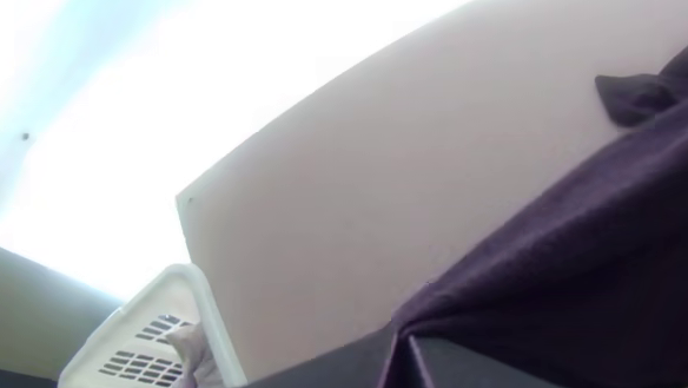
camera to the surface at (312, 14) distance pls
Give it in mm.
Approximately 555 millimeters
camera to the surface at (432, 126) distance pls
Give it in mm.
Approximately 413 millimeters
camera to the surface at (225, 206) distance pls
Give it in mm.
Approximately 474 millimeters
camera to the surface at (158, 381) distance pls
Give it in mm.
Approximately 600 millimeters
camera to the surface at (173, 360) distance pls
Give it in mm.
Approximately 577 millimeters
